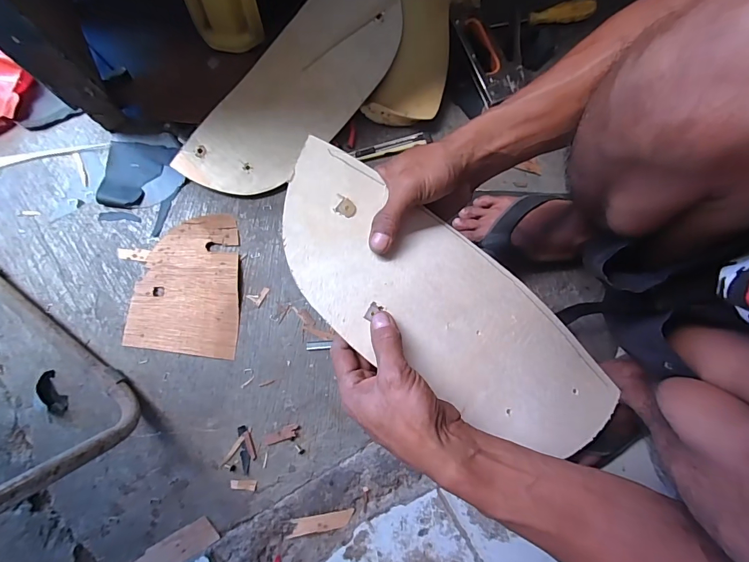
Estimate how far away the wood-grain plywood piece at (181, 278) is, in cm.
57.3
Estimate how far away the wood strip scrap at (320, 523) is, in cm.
53.0
